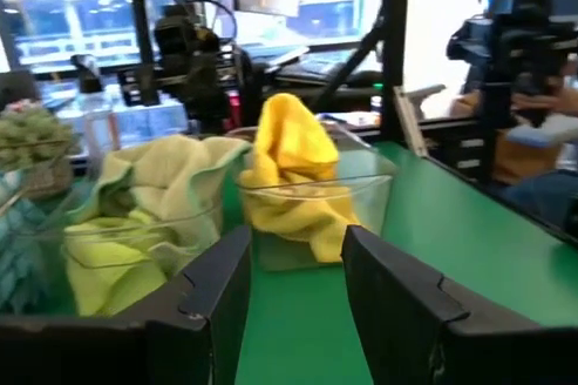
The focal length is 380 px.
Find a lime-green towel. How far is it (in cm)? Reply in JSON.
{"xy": [120, 257], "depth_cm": 31.1}
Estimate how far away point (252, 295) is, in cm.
35.9
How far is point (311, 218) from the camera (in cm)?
38.4
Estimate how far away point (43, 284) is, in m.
0.37
